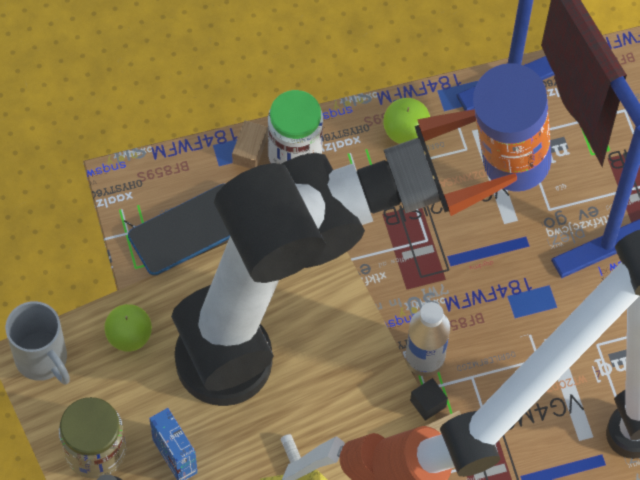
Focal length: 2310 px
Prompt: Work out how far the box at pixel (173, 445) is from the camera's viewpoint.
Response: That's 2.99 m.

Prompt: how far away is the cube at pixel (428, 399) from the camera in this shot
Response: Its depth is about 3.07 m.

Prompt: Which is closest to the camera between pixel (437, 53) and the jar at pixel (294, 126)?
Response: The jar at pixel (294, 126), I think.

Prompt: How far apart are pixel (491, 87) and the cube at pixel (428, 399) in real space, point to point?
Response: Estimated: 0.50 m.

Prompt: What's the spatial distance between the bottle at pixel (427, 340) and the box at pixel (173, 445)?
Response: 0.36 m or so.

